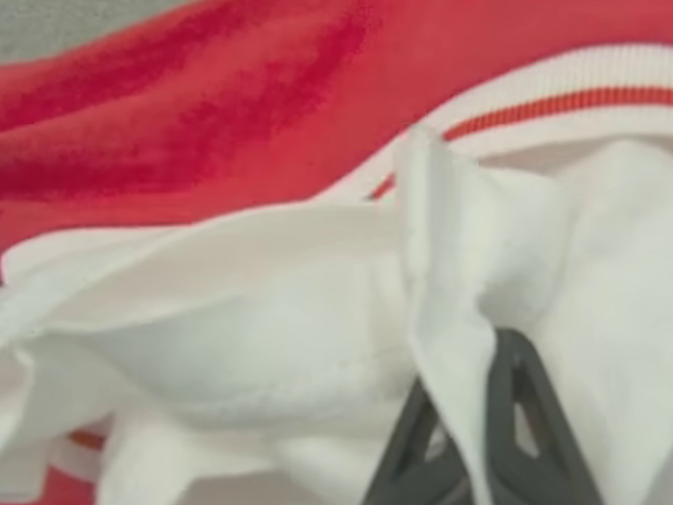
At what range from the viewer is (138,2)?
0.26 metres

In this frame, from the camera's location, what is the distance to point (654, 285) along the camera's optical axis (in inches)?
3.82

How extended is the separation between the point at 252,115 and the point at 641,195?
94 mm

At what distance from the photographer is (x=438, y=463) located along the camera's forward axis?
0.08m

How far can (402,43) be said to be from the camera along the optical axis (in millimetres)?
162

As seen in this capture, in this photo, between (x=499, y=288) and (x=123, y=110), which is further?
(x=123, y=110)

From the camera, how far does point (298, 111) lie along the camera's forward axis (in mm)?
173

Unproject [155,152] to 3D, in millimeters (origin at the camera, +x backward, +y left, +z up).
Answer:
(-180, 38, 21)

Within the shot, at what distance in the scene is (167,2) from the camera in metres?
0.25

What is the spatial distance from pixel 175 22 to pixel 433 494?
0.440 feet

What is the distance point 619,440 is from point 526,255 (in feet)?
0.08

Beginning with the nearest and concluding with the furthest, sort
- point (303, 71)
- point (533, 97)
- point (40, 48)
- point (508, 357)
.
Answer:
1. point (508, 357)
2. point (533, 97)
3. point (303, 71)
4. point (40, 48)

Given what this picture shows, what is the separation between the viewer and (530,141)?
113 mm

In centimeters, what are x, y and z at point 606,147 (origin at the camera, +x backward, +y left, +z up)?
(-10.8, -3.7, 1.4)

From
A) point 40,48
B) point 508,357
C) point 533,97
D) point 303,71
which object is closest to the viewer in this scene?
point 508,357

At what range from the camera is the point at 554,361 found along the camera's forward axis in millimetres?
96

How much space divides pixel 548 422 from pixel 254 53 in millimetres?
115

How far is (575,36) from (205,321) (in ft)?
0.22

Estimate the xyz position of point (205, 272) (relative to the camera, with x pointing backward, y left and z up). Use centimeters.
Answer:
(-11.0, 1.7, -0.3)

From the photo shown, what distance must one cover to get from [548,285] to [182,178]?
103 mm

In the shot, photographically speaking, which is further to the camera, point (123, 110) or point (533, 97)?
point (123, 110)

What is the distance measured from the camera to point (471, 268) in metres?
0.10

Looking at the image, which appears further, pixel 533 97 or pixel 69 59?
pixel 69 59
